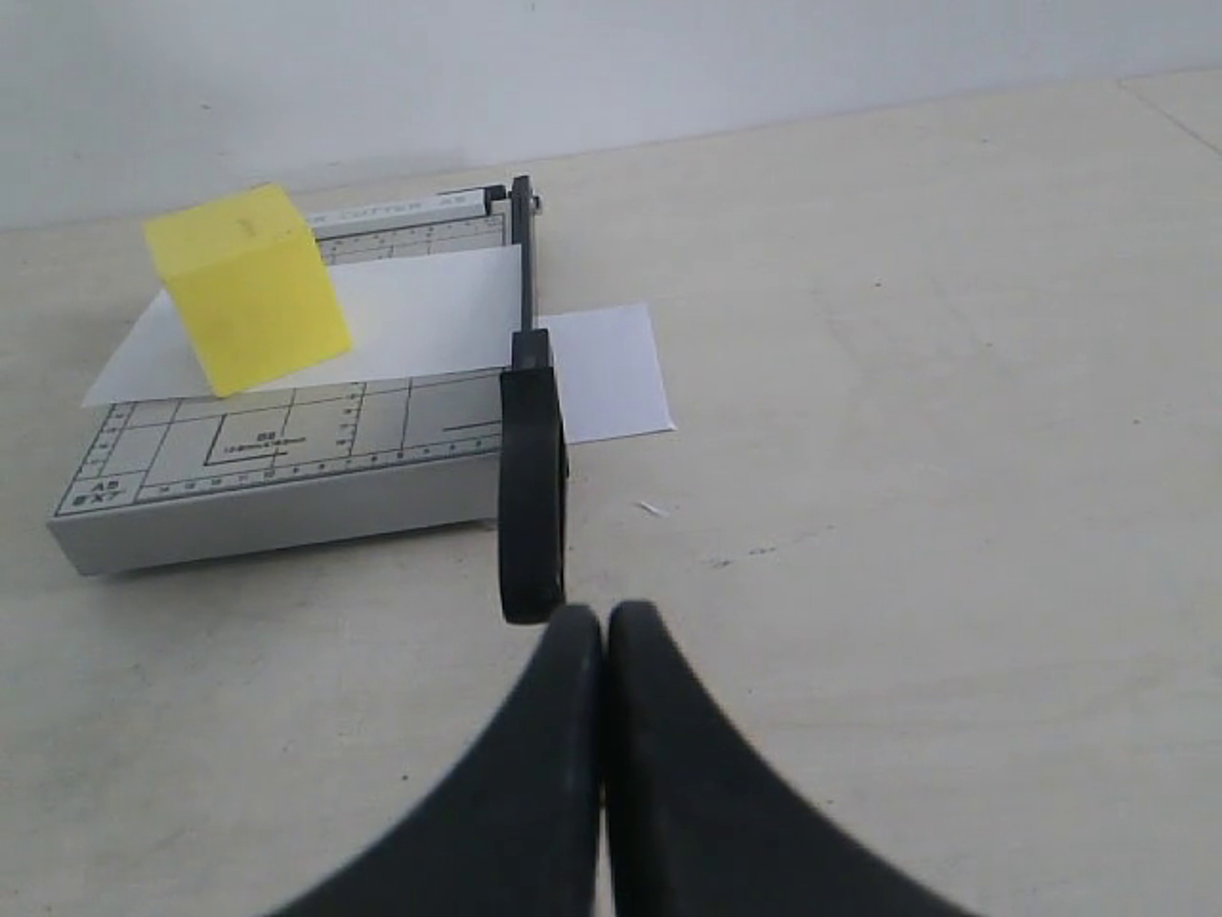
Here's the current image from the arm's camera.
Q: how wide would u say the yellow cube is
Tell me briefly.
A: Maybe 59 millimeters.
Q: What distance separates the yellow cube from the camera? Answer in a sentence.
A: The camera is 381 millimeters from the yellow cube.
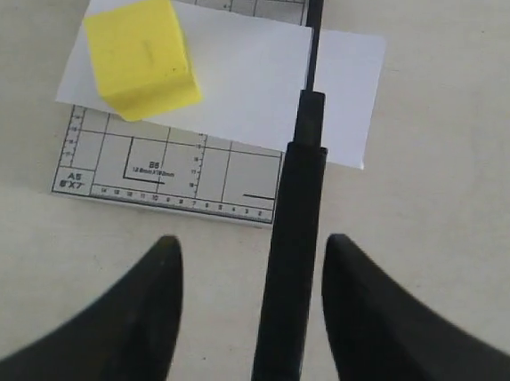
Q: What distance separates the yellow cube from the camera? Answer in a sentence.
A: The camera is 293 millimeters from the yellow cube.
